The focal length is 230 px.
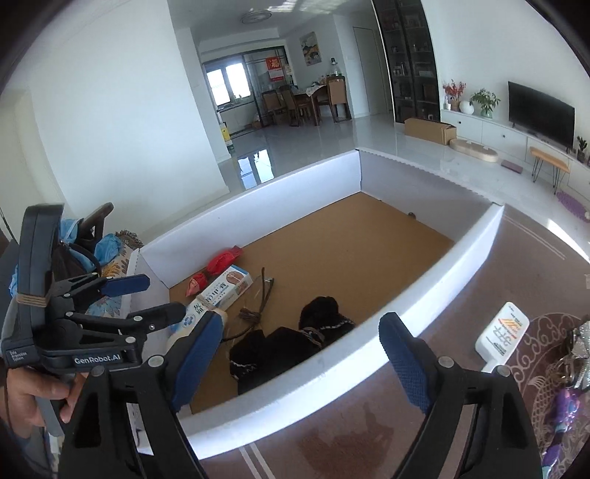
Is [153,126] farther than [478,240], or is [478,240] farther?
[153,126]

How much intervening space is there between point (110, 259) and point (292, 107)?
4199 mm

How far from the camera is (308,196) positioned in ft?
1.38

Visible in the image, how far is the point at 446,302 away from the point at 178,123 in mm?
2012

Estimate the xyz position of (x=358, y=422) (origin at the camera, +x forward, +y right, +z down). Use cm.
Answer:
(16.2, 5.5, 15.8)

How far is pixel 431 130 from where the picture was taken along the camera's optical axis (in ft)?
6.70

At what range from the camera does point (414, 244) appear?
12.58 inches

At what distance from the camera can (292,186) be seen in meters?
0.39

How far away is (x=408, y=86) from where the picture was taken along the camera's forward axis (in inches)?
88.78

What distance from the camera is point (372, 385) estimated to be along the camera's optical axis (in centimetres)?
18.8

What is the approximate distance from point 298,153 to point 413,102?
1853mm

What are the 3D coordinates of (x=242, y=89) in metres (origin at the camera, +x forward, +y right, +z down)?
(4.053, -1.284, -3.702)

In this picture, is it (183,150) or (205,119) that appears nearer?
(183,150)

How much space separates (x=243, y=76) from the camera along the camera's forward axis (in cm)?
386.9

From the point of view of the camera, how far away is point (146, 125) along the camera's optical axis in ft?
4.27

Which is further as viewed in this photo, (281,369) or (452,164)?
(452,164)

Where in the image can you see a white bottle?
[502, 334]

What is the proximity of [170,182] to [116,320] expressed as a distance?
76.69 inches
